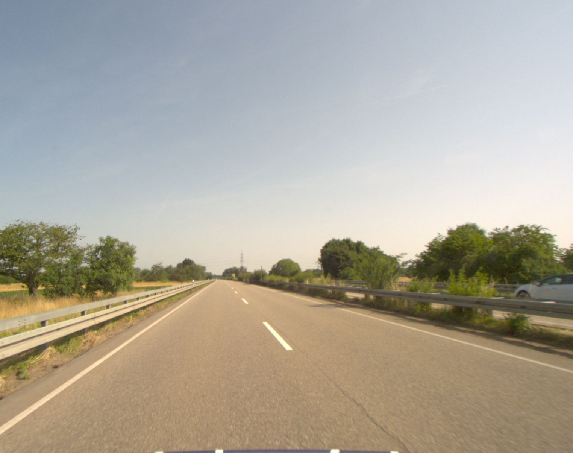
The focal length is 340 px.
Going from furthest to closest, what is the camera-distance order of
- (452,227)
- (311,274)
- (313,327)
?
1. (452,227)
2. (311,274)
3. (313,327)

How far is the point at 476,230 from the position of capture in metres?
46.3

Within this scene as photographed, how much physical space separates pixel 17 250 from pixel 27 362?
32.8 metres

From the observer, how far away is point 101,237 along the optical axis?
34.1 metres

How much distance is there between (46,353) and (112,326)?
417cm

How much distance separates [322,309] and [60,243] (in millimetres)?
31386

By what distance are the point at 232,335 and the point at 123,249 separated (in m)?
29.9

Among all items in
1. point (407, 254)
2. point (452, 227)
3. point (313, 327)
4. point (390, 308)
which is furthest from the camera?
point (452, 227)

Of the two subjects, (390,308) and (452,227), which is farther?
(452,227)

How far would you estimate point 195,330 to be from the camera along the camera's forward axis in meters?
9.89

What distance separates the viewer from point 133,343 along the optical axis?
788 cm

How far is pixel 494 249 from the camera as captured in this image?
128ft

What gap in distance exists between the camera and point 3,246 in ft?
112

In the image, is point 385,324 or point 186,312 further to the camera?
point 186,312

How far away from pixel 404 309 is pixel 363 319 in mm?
2942

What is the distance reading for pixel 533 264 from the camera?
118ft

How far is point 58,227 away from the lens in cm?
3815

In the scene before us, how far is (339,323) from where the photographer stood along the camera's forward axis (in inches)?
440

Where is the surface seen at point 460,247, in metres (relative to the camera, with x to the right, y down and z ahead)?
(19.20, 2.76, 43.85)

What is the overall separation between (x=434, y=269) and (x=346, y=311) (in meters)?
32.9

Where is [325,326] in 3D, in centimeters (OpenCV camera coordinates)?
(111, 307, 1064)

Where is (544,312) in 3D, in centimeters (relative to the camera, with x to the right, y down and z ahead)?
(527, 188, 818)

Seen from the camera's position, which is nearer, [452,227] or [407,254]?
[407,254]
